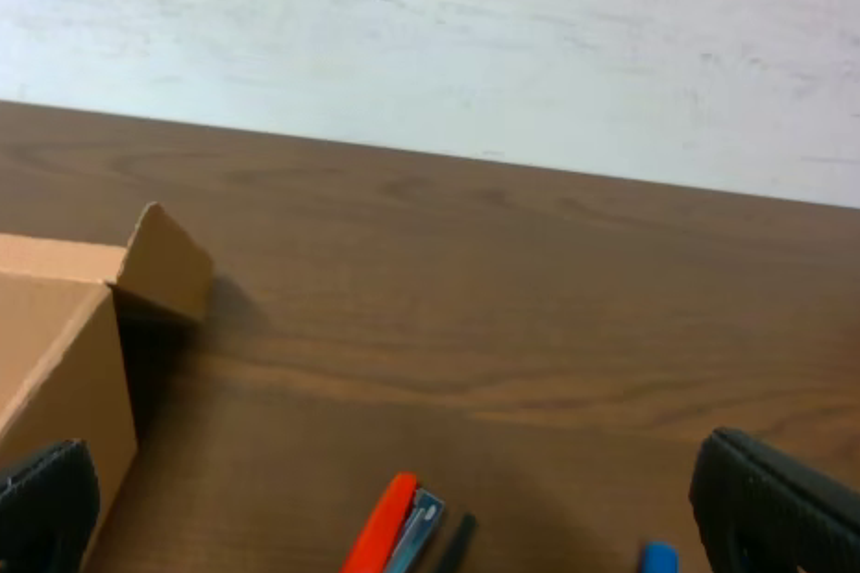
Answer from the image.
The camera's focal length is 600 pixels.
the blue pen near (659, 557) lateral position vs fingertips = Right by 5 inches.
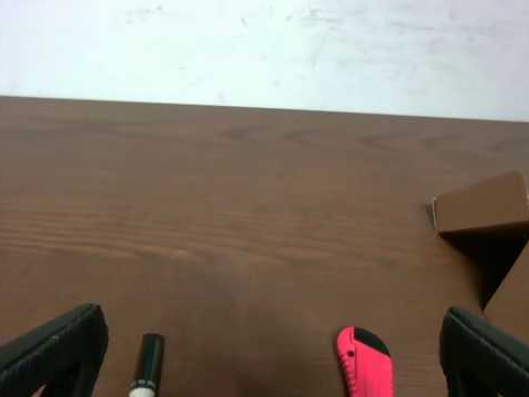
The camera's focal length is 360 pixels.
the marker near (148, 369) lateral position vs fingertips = Left by 3 inches.
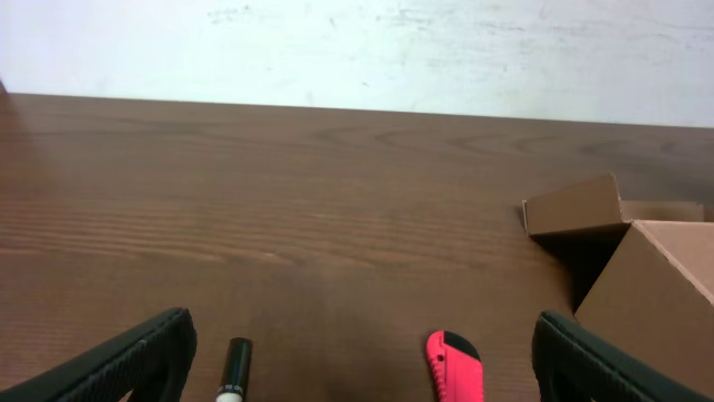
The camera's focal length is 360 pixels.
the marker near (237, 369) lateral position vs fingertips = Left by 3 inches.
